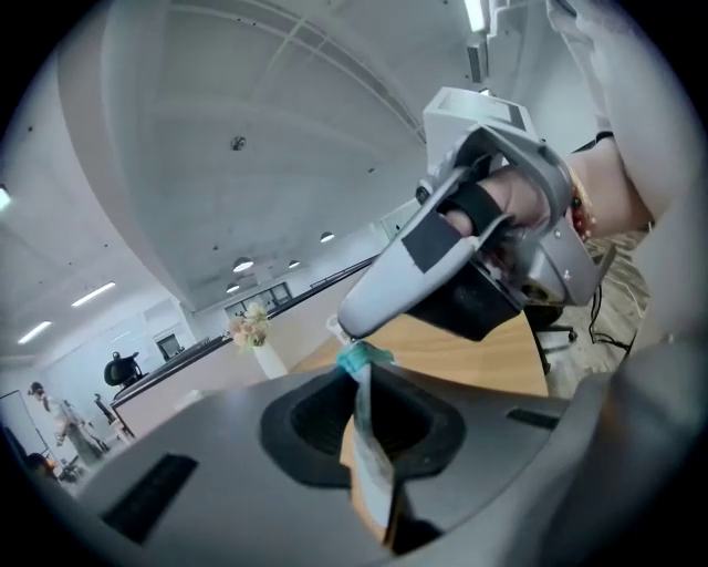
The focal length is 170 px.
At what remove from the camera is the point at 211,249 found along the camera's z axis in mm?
3754

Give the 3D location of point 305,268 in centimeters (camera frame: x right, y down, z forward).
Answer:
(-208.5, -39.8, 687.0)

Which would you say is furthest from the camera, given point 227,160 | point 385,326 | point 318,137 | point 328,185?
point 328,185

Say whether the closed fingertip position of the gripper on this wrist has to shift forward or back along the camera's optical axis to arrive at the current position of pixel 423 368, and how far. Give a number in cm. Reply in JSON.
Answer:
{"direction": "forward", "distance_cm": 24.3}

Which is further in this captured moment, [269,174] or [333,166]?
[333,166]

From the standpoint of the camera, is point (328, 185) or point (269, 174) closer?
point (269, 174)

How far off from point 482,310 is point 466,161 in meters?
0.109

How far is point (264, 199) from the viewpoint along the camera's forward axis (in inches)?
135.80

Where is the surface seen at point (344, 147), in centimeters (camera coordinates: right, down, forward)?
(-23.0, -283.0, 308.1)

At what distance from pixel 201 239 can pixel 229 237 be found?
2.482 ft

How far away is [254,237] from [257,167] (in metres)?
2.523

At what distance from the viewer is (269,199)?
354.0cm

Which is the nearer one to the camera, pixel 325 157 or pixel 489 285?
pixel 489 285

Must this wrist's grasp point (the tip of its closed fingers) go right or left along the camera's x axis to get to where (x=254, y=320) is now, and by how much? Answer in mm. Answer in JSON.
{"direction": "left", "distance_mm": 336}

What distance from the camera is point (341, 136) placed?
2741 millimetres

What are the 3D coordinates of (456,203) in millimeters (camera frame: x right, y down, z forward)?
(61, -45, 86)

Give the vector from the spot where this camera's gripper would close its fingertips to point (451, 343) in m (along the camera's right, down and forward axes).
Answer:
(0.243, 0.118, 0.271)

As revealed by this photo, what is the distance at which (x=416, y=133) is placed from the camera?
10.792ft

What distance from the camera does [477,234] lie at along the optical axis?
0.085 metres

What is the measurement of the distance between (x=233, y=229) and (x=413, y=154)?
211.25 inches

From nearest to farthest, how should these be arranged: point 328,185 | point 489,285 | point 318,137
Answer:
point 489,285 < point 318,137 < point 328,185

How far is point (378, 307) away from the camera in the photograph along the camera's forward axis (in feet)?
0.313

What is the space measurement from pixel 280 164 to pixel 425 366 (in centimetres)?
379.5

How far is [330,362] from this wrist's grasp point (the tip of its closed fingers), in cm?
54.3

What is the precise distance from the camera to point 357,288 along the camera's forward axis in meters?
0.099

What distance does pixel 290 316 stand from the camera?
70.5cm

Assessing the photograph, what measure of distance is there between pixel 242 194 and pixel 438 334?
4071 millimetres
